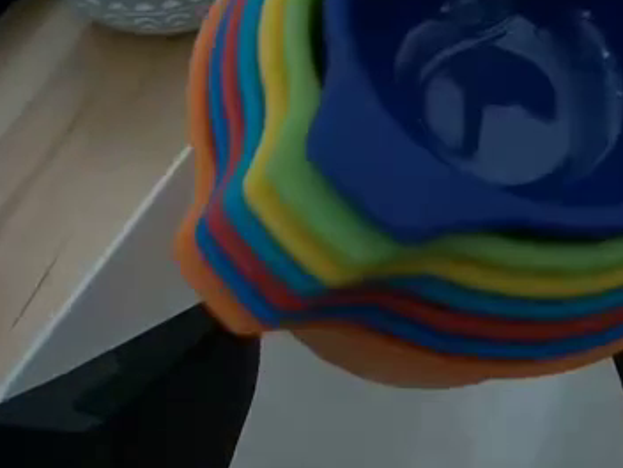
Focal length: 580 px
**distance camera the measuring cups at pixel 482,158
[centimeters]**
Close to 8cm.

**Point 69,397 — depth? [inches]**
Roughly 3in.

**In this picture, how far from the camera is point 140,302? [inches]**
Point 140,302 sits about 6in away.

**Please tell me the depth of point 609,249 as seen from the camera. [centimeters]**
Roughly 6cm from the viewpoint.

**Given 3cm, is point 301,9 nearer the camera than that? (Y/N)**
N

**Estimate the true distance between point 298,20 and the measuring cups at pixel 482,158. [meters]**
The distance is about 0.03m.

